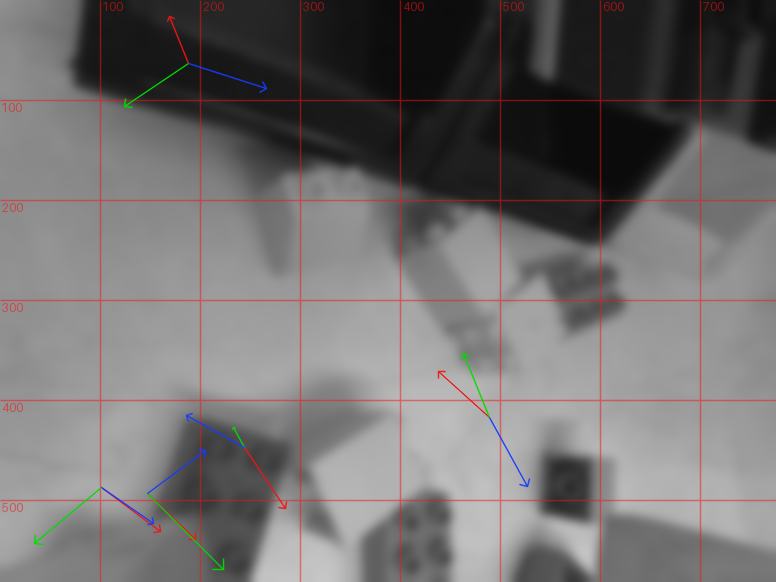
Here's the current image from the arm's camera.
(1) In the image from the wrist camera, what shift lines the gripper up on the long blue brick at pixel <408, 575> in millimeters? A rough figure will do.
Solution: 4 right; 97 down
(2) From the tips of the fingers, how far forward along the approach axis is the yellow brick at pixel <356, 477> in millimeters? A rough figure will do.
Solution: 80
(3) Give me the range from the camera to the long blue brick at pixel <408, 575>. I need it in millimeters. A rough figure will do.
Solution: 205
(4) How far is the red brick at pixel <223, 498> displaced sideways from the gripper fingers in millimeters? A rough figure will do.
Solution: 55 left
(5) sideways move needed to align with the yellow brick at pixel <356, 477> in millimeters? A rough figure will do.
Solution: 14 left
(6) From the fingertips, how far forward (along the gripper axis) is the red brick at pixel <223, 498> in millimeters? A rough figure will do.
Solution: 65
